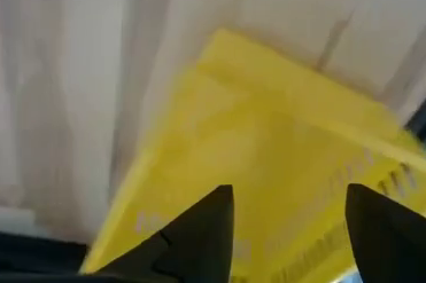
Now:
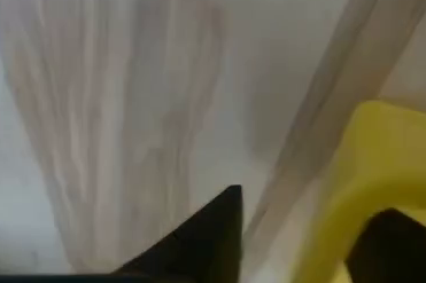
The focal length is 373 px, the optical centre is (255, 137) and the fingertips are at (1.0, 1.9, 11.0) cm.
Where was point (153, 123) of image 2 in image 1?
[26, 55]
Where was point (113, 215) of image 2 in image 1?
[8, 139]
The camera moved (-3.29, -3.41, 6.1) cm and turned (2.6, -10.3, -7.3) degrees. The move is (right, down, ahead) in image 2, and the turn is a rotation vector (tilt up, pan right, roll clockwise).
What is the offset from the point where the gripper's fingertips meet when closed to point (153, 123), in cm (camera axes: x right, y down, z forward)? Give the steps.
Same point in image 1: (26, 55)
Lens distortion: small
Without the rotation = (26, 55) rotated by (-2.6, 10.3, 7.3) degrees = (121, 57)
Parallax in y = 57 - 123 = -66 px
Pixels from centre = 57 - 137 = -80 px
Depth = (focal length * move down - pixels from centre * move ahead) / parallax = (373 * (-3.41) - (-80) * 6.1) / (-66) = (-1271.93 - (-488)) / (-66) = -783.93 / (-66) = 11.9 cm
Right of the camera = (x - centre x) * depth / focal length = (153 - 255) * 11.9 / 373 = -3.3 cm
Down from the camera = (y - centre y) * depth / focal length = (123 - 137) * 11.9 / 373 = -0.4 cm
Offset = (right, down, depth) - fingertips = (-3.3, -0.4, 11.9) - (1.0, 1.9, 11.0) = (-4.3, -2.3, 0.9) cm
Is that point where the fingertips would close? no
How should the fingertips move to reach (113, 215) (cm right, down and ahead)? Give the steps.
Same point in image 1: (8, 139)
Lens distortion: small
Without the rotation = (8, 139) rotated by (-2.6, 10.3, 7.3) degrees = (95, 130)
Parallax in y = 130 - 215 = -85 px
Pixels from centre = 130 - 137 = -7 px
Depth = (focal length * move down - pixels from centre * move ahead) / parallax = (373 * (-3.41) - (-7) * 6.1) / (-85) = (-1271.93 - (-42.7)) / (-85) = -1229.23 / (-85) = 14.5 cm
Right of the camera = (x - centre x) * depth / focal length = (113 - 255) * 14.5 / 373 = -5.5 cm
Down from the camera = (y - centre y) * depth / focal length = (215 - 137) * 14.5 / 373 = 3.0 cm
Offset = (right, down, depth) - fingertips = (-5.5, 3.0, 14.5) - (1.0, 1.9, 11.0) = (-6.5, 1.1, 3.5) cm
Is that point where the fingertips would close? no
